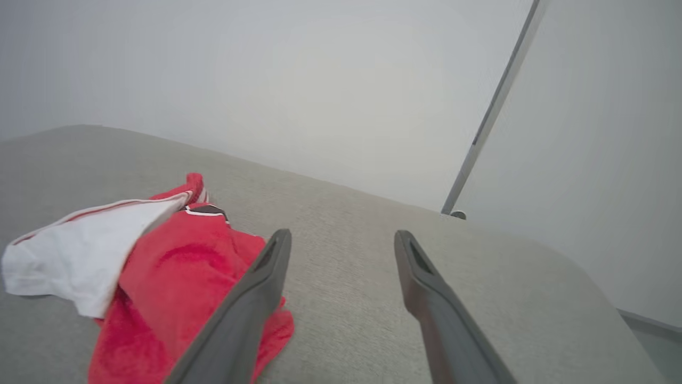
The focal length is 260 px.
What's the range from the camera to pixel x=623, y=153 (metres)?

0.516 metres from the camera.

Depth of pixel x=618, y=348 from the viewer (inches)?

Its depth is about 11.3 inches.

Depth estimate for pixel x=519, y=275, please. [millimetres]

Around 360 millimetres.

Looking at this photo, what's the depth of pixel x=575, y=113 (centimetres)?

Estimated at 51.1 centimetres.

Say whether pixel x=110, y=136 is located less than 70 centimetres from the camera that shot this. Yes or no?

Yes.

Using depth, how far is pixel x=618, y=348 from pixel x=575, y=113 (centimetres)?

Just about 43.6 centimetres.

